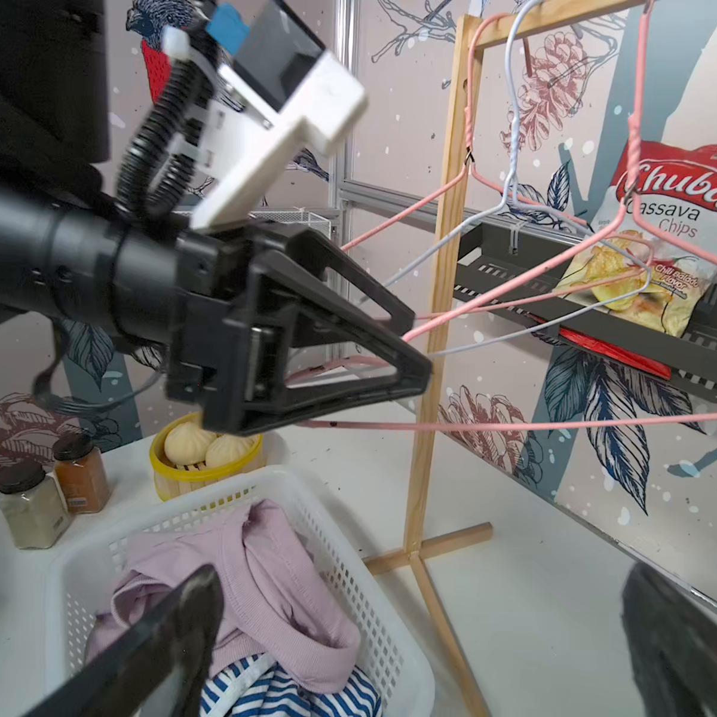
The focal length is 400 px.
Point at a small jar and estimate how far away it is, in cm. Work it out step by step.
Pixel: (29, 501)
Edge pixels: (15, 464), (49, 547)
Size in the image = √((49 − 15)² + (547 − 464)²) = 90 px
Real size ≈ 11.3 cm
Depth = focal length × real size ÷ size in the image = 400 × 11.3 ÷ 90 = 50.2 cm
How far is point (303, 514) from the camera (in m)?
0.523
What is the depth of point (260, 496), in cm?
54.7
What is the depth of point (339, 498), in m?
0.672
